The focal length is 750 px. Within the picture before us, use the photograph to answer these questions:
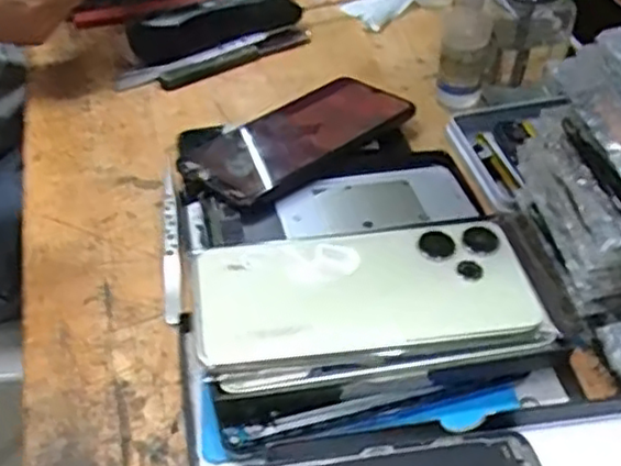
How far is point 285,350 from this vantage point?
0.357 metres

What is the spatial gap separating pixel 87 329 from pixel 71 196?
0.113m

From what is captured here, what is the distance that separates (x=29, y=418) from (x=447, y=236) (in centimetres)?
23.2

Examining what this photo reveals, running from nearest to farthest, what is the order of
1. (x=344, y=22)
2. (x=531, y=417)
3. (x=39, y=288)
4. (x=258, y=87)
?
1. (x=531, y=417)
2. (x=39, y=288)
3. (x=258, y=87)
4. (x=344, y=22)

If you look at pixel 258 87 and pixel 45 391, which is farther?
pixel 258 87

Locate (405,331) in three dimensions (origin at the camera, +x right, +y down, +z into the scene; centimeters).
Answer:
(4.6, 4.8, 36.6)

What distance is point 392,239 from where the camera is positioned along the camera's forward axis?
0.406m

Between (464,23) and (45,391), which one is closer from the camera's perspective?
(45,391)

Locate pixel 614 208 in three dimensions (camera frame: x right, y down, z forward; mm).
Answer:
(139, -11, 342)

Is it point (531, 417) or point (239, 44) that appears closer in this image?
point (531, 417)

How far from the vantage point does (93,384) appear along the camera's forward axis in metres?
0.386

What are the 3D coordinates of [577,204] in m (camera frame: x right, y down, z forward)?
(0.130, -0.014, 0.367)

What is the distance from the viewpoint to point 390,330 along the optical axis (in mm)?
367

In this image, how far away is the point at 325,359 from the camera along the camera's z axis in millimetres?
355

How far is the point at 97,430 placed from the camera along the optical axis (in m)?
0.368

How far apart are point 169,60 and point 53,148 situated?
12.0cm

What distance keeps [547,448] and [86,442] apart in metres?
0.235

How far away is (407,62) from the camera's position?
595 millimetres

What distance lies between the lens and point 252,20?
596 millimetres

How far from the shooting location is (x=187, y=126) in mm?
538

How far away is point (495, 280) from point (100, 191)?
260 mm

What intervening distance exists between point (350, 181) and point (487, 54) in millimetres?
141

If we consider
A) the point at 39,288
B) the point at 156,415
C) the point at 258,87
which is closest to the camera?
the point at 156,415
